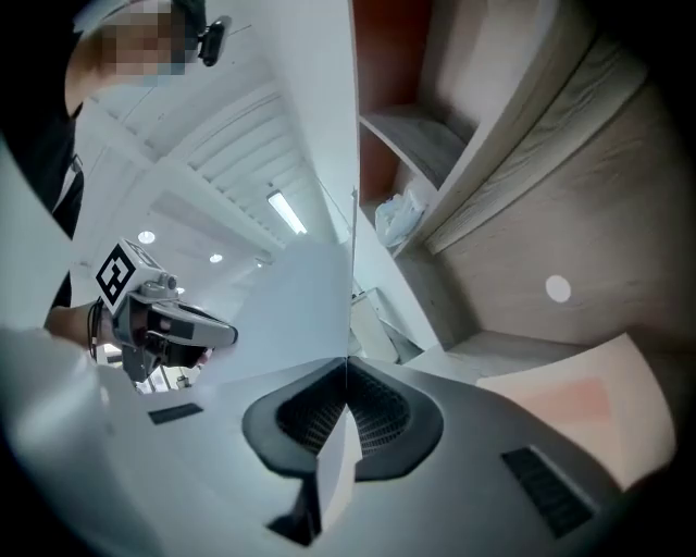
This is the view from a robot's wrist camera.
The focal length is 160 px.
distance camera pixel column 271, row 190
2.055 meters

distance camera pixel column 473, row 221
0.273 meters

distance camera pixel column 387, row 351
1.515 meters

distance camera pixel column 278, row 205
1.940 meters

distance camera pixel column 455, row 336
0.437 meters

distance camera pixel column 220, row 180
1.458 meters

